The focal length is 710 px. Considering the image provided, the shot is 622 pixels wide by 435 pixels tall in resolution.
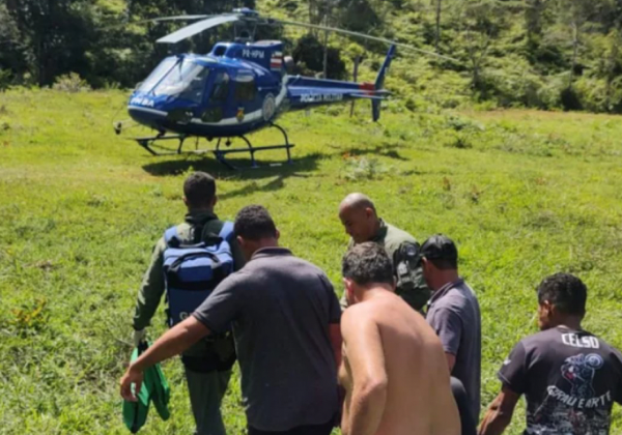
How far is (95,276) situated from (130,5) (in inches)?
1146

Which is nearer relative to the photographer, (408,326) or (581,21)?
(408,326)

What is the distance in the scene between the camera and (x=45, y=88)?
81.6ft

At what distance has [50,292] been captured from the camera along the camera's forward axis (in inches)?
270

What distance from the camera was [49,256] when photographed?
7.94 m

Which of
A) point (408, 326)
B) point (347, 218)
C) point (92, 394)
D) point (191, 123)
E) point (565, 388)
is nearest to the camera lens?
point (408, 326)

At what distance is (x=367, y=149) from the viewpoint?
1748cm

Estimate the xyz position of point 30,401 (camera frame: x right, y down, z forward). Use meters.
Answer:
(-1.89, 1.24, 4.78)

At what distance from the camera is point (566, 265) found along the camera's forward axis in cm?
906

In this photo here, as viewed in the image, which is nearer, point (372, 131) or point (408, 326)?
point (408, 326)

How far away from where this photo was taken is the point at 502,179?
45.8ft

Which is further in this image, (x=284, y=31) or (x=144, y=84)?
(x=284, y=31)

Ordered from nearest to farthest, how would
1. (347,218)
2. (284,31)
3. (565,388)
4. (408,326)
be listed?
(408,326) → (565,388) → (347,218) → (284,31)

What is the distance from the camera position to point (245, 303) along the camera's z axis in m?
2.99

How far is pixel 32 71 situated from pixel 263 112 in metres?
19.8

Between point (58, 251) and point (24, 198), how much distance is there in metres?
2.60

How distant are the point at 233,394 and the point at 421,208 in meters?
6.95

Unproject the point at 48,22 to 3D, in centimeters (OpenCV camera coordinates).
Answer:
(-1150, -855, 3095)

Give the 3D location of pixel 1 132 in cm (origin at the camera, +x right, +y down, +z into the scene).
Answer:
(-655, -181, 1496)

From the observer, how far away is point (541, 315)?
312 cm

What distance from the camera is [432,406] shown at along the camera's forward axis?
2.42 m

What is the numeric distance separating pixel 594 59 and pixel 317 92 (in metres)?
28.6

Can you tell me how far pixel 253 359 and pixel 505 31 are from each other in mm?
44426
